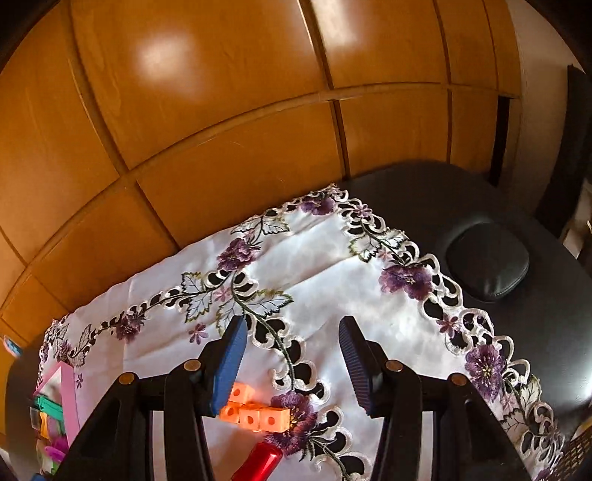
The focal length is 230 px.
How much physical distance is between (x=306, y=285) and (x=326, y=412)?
0.141m

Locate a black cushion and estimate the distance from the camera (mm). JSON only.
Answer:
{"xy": [487, 260], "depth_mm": 222}

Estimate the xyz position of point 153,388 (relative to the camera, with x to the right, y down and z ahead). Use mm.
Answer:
(-52, 53, 59)

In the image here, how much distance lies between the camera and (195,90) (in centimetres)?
28.0

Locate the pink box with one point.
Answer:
(68, 395)

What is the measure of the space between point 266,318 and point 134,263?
33.8cm

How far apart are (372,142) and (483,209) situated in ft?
0.866

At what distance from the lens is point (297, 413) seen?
0.157 m

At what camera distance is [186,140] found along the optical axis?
32.1cm

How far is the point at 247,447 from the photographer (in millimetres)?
137

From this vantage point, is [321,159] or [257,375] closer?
[257,375]

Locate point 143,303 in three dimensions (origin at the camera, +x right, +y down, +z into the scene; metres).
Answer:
(-0.238, 0.094, 0.294)

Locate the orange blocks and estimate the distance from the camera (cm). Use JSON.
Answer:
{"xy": [254, 410], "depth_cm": 14.8}

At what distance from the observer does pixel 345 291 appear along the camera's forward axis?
0.243 m

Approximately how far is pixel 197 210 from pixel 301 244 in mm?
216

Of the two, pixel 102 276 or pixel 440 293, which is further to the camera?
pixel 102 276

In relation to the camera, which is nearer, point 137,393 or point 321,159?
point 137,393

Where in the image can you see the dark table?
[523, 316]

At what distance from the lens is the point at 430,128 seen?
18.64 inches

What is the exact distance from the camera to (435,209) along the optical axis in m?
0.310

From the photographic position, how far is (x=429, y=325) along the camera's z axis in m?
0.187

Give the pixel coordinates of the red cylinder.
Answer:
[260,465]
